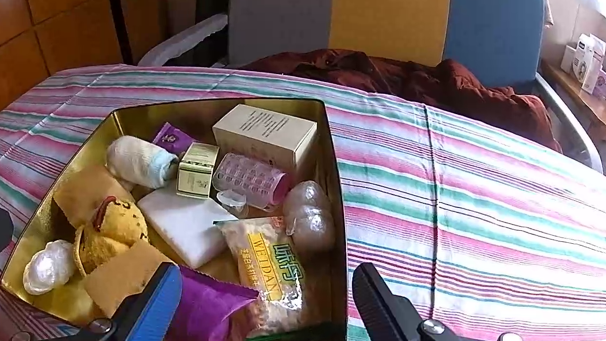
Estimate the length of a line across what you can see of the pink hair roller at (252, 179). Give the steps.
Physical size ≈ 3.6 cm
Opposite edges: (244, 196), (261, 161)
Size in the image = sqrt((261 - 244)^2 + (196 - 161)^2) = 39 px
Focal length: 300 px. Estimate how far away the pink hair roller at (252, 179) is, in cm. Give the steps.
Distance from the camera = focal length * physical size / size in the image = 300 * 3.6 / 39 = 27.7 cm
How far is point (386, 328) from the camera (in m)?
0.08
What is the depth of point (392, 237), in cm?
25.4
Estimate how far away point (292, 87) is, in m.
0.46
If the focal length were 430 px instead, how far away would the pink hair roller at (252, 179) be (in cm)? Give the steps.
Distance from the camera = focal length * physical size / size in the image = 430 * 3.6 / 39 = 39.7 cm
